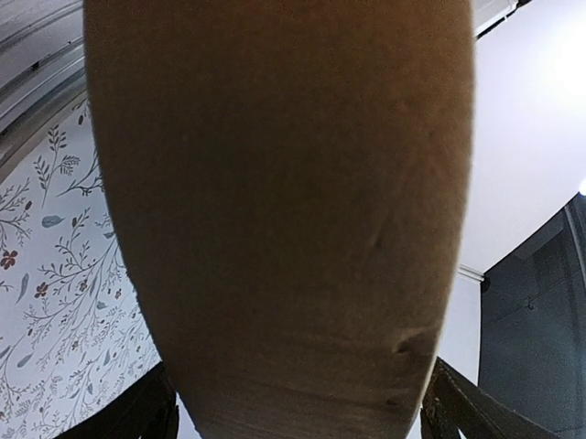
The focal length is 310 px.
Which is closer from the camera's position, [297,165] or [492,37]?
[297,165]

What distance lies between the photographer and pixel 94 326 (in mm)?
349

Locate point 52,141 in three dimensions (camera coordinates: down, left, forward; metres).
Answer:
(-0.063, 0.198, 0.198)

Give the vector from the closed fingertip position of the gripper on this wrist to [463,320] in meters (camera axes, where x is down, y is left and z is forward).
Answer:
(0.310, -0.595, 0.855)

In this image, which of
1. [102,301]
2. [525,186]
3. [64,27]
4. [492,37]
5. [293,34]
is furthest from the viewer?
[525,186]

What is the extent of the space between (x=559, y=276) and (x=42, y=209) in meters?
3.553

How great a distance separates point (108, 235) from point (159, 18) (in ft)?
1.198

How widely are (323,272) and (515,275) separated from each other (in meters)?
3.745

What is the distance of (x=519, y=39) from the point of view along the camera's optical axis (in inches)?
18.31

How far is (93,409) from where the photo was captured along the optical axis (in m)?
0.380

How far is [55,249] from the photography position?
24.1 centimetres

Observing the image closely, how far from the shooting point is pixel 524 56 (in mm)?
486

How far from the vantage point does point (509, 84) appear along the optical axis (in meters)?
0.546

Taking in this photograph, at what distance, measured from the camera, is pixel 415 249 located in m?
0.037

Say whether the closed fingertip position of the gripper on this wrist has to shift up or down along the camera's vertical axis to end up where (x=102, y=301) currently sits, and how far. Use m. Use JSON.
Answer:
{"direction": "down", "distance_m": 0.060}

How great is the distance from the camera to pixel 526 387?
6.893ft

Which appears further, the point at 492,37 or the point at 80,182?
the point at 492,37

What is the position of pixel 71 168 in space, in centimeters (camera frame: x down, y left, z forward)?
(-4.5, 20.4, 23.4)

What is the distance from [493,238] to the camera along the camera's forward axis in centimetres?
92.0

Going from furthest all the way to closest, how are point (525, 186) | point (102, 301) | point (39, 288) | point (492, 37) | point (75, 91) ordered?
point (525, 186) > point (492, 37) > point (102, 301) > point (39, 288) > point (75, 91)

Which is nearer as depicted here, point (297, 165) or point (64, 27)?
point (297, 165)

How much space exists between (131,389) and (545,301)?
349.9 centimetres

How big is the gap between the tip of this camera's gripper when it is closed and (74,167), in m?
0.268

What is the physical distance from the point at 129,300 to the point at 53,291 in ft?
0.638

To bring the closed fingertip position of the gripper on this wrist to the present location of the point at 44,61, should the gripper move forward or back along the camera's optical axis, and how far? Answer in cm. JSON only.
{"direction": "forward", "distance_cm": 6.2}

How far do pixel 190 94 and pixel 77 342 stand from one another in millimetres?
422

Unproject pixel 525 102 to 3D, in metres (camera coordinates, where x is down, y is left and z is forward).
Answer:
(-0.271, -0.544, 0.563)
